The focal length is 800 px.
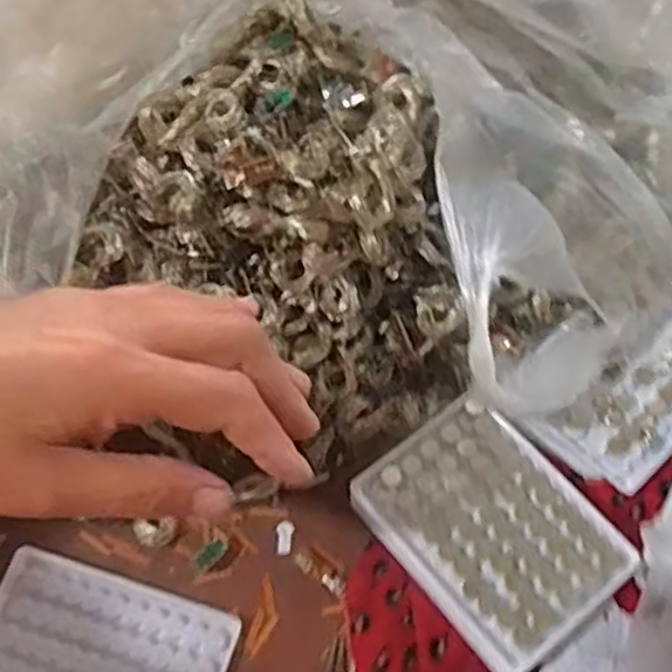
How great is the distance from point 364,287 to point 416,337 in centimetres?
4.2

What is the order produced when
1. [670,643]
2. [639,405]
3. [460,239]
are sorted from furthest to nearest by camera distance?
1. [639,405]
2. [670,643]
3. [460,239]

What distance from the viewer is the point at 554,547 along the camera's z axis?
412 mm

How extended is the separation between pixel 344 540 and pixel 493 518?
0.084 m

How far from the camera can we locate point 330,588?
429mm

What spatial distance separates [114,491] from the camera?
261 mm

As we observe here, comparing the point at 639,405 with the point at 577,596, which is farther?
the point at 639,405

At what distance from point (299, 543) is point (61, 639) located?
0.137 metres

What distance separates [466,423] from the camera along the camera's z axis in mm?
446

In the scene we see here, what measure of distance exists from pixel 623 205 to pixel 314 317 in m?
0.179

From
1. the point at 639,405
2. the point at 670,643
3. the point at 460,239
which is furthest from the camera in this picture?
the point at 639,405

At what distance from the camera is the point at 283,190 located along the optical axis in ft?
1.388

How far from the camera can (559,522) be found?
0.420 metres

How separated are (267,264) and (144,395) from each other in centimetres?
19.7

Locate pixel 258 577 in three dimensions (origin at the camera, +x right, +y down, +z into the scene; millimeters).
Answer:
(-43, 136, 433)

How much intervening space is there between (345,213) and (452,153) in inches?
2.54

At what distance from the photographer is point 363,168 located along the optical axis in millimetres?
418

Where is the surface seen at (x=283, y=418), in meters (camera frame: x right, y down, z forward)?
(-0.021, 0.034, 0.319)

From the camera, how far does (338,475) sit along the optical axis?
0.455 meters

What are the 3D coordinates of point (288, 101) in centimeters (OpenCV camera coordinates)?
(-2.4, -11.7, 43.2)

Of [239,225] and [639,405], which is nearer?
[239,225]

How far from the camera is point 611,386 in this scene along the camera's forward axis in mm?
466
